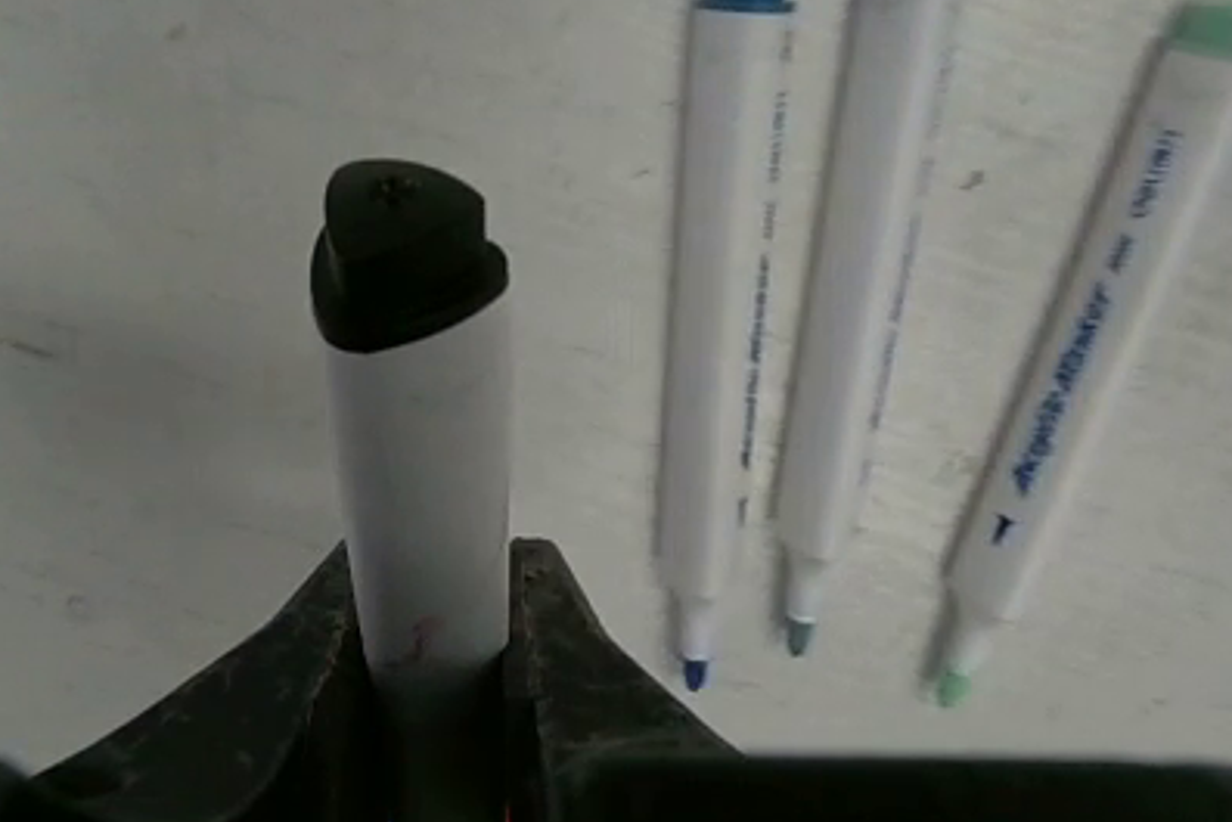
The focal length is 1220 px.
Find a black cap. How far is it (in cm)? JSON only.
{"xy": [404, 262], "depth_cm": 8.5}
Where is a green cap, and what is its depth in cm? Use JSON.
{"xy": [1224, 29], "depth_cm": 16.0}
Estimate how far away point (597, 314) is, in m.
0.183
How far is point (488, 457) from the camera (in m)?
0.097
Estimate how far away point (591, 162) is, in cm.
17.5
